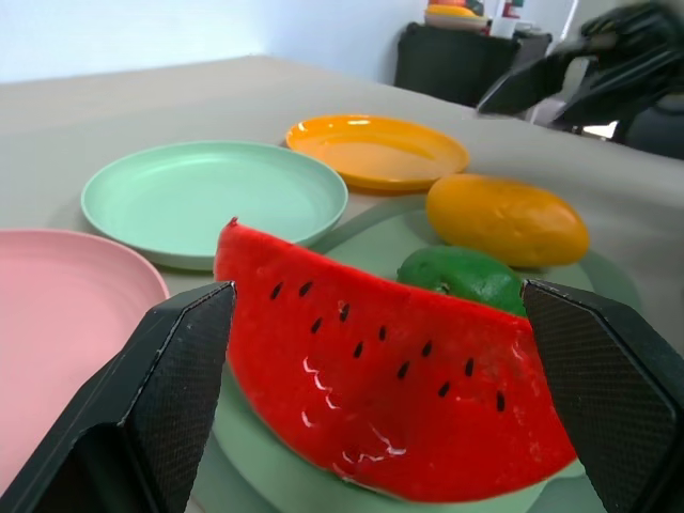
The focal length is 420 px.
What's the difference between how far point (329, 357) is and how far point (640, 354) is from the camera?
Approximately 9 centimeters.
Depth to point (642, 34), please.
Approximately 23 centimeters.
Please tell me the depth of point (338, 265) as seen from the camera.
Approximately 15 centimeters.
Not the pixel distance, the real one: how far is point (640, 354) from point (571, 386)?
Approximately 2 centimeters.
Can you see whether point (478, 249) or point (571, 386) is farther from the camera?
Point (478, 249).
